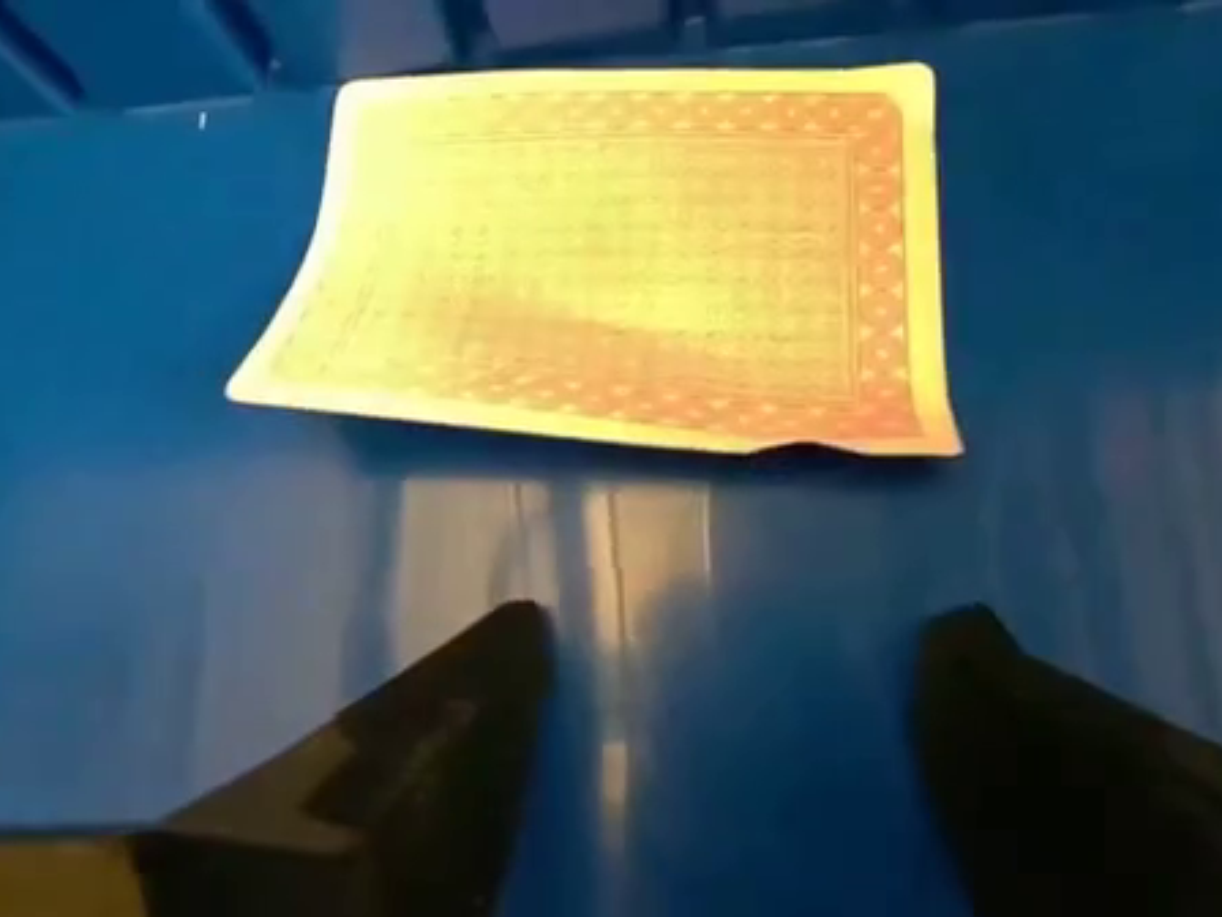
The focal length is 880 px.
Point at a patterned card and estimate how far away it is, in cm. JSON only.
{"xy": [626, 260], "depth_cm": 12.1}
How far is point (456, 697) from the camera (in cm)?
7.9
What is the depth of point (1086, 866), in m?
0.07
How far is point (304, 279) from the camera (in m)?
0.12
